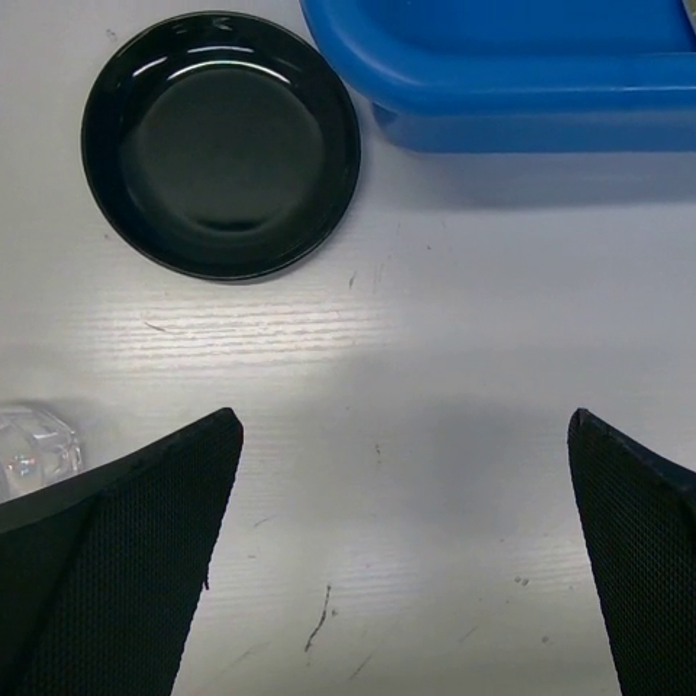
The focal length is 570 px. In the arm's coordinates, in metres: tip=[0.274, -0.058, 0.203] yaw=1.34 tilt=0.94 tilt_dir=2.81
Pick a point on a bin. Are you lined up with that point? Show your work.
Bin: at (570, 103)
Going straight down, the gripper lands at: (367, 398)
Offset right in the picture ≈ 0.066 m
Offset up in the picture ≈ 0.112 m
Picture right, in the arm's axes = (cos(yaw), sin(yaw)) = (cos(1.34), sin(1.34)) = (0.229, 0.973)
Picture up, in the arm's axes = (-sin(yaw), cos(yaw)) = (-0.973, 0.229)
Move = offset right · picture right + offset up · picture up = 0.066 · (0.229, 0.973) + 0.112 · (-0.973, 0.229) = (-0.094, 0.090) m
Target = tip + move = (0.274, -0.058) + (-0.094, 0.090) = (0.180, 0.032) m
Distance to move = √((-0.094)² + 0.090²) = 0.130 m
Lined up (within 0.02 m)? 0.130 ≥ 0.02, so no
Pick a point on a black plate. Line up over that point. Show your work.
Black plate: at (221, 144)
Going straight down, the gripper lands at: (367, 398)
Offset right in the picture ≈ -0.085 m
Offset up in the picture ≈ 0.144 m
Picture right, in the arm's axes = (cos(yaw), sin(yaw)) = (cos(1.34), sin(1.34)) = (0.229, 0.973)
Picture up, in the arm's axes = (-sin(yaw), cos(yaw)) = (-0.973, 0.229)
Move = offset right · picture right + offset up · picture up = -0.085 · (0.229, 0.973) + 0.144 · (-0.973, 0.229) = (-0.160, -0.050) m
Target = tip + move = (0.274, -0.058) + (-0.160, -0.050) = (0.114, -0.108) m
Distance to move = √((-0.160)² + (-0.050)²) = 0.168 m
Already lined up (within 0.02 m)? 0.168 ≥ 0.02, so no
